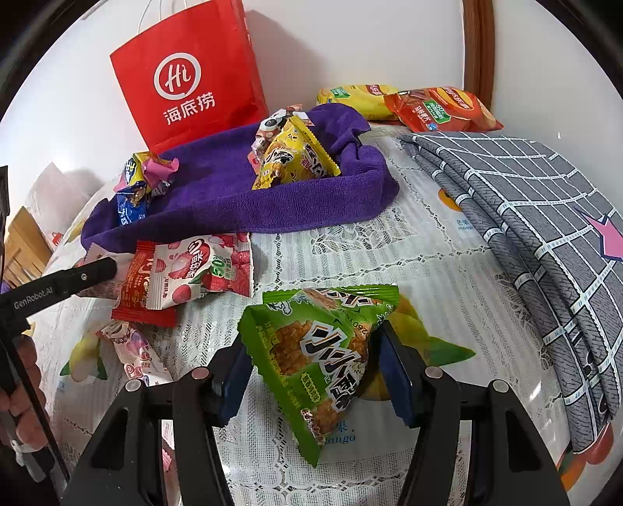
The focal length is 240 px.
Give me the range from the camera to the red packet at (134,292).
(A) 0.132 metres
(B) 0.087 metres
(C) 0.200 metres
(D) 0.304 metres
(A) 0.132 metres
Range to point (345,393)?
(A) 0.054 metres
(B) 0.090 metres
(B) 0.090 metres
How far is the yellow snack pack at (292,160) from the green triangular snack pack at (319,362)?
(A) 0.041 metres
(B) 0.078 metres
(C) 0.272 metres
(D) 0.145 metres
(D) 0.145 metres
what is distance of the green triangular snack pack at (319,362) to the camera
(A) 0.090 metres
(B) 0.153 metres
(A) 0.090 metres
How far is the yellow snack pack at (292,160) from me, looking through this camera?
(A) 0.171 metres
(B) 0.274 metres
(A) 0.171 metres
